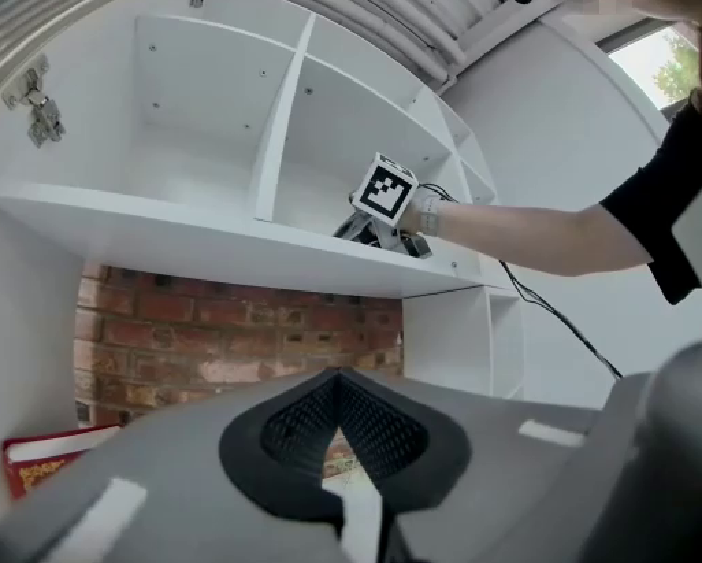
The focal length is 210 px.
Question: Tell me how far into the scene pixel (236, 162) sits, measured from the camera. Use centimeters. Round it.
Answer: 36 centimeters

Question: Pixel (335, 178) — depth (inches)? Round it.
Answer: 20 inches

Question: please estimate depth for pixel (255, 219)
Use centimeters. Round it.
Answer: 15 centimeters

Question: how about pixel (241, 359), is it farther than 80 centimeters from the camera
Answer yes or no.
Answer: No

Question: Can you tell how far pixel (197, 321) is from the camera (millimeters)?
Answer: 343 millimeters

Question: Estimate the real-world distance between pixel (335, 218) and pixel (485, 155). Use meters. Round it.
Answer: 1.03 meters

